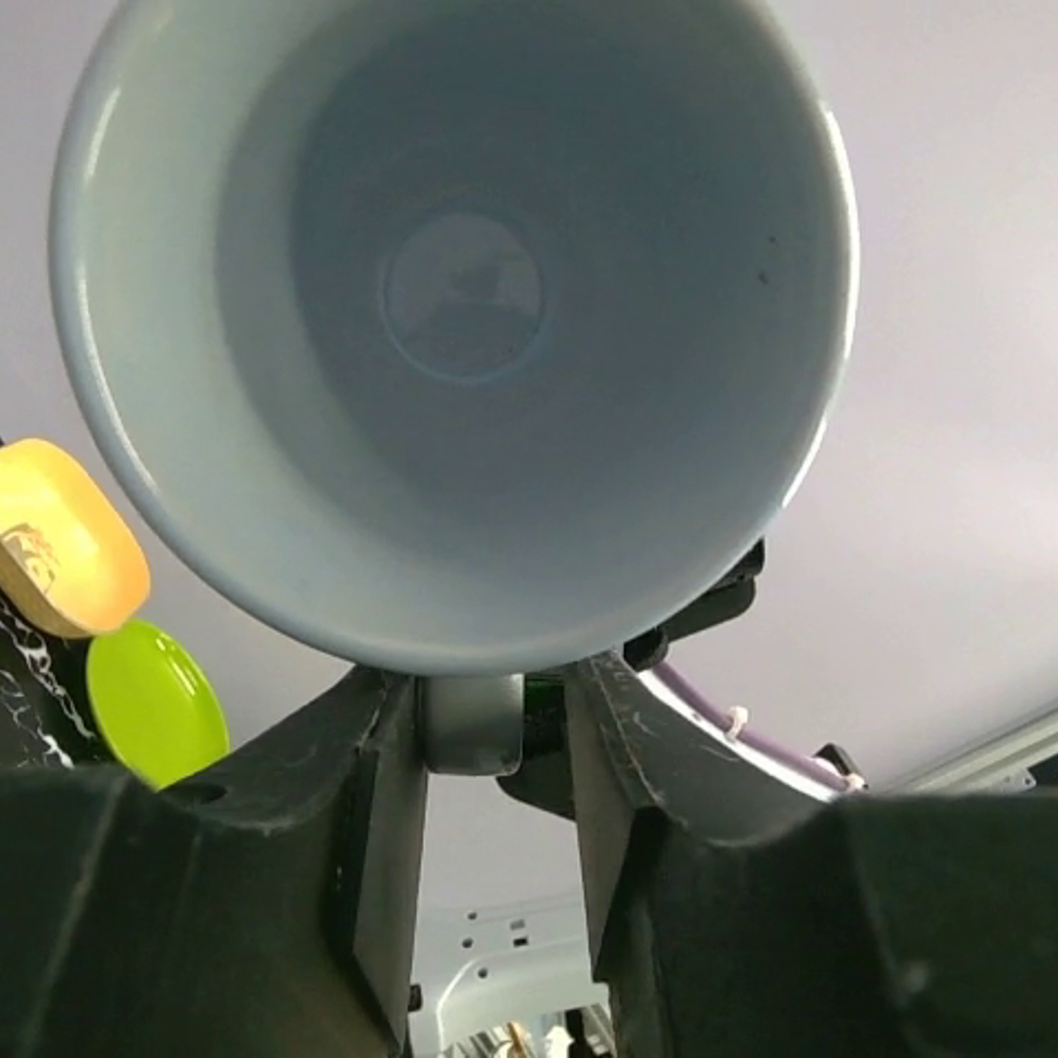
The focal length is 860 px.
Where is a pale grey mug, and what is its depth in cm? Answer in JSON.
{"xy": [455, 298], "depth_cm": 13.7}
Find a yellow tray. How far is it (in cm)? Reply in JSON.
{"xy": [38, 523], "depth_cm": 61.9}
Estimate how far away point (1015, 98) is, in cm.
66.9
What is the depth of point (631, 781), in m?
0.08
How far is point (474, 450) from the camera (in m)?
0.14
